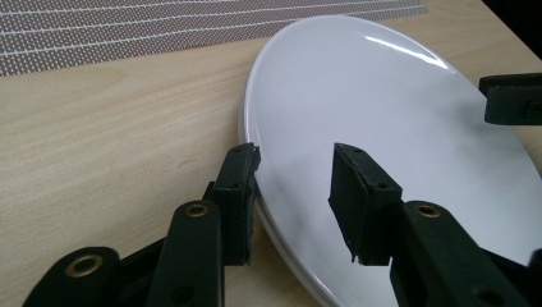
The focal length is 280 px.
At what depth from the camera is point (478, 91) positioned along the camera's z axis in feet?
0.696

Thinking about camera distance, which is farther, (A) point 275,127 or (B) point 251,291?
(A) point 275,127

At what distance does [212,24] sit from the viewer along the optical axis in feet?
0.602

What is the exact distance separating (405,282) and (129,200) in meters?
0.106

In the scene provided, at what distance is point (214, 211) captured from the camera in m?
0.069

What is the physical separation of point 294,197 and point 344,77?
103mm

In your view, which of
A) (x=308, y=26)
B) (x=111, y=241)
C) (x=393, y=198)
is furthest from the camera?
(x=308, y=26)

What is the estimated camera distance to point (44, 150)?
115mm

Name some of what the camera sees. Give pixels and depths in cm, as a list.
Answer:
- plate (395,115): 19.4 cm

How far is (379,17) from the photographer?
0.865 feet

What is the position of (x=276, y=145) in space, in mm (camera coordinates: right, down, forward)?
(4, -4, 140)

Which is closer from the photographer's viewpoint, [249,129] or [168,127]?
[249,129]

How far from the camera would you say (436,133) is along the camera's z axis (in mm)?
198

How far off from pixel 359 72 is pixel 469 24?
256 millimetres

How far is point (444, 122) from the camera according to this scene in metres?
0.204

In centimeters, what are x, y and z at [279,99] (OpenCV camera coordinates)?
(0.6, -3.1, 15.9)

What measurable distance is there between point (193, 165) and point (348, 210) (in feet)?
0.261

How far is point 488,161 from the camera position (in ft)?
0.645
